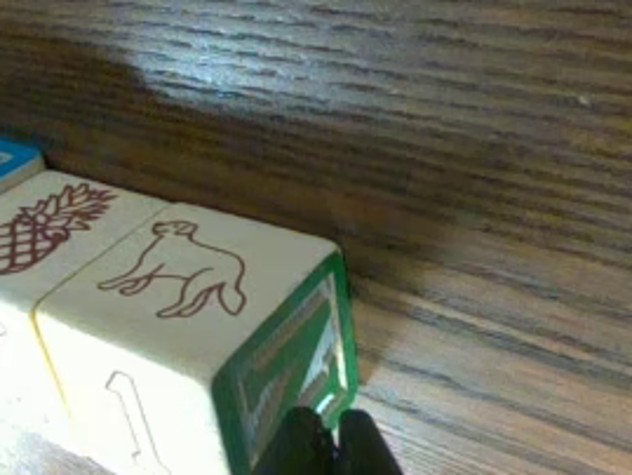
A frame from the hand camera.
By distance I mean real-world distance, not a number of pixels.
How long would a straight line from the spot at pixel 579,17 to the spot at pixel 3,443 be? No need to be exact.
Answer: 21 centimeters
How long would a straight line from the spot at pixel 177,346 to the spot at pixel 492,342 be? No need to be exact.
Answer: 4 centimeters
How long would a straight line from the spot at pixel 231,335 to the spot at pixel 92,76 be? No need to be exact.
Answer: 5 centimeters
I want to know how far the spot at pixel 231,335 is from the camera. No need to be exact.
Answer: 9 centimeters
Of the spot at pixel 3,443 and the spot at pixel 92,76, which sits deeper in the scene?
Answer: The spot at pixel 3,443
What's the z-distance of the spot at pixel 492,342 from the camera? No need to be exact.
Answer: 10 centimeters
